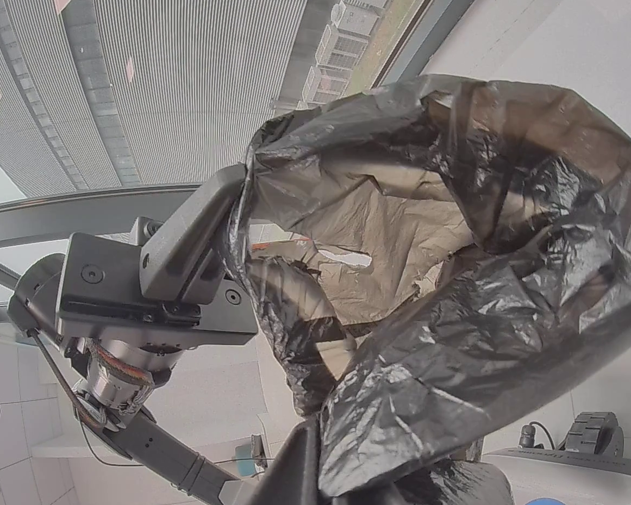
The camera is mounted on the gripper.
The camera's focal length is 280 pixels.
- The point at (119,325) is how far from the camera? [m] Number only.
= 0.11
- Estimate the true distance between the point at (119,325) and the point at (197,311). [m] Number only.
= 0.04
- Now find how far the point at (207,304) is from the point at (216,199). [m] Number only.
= 0.06
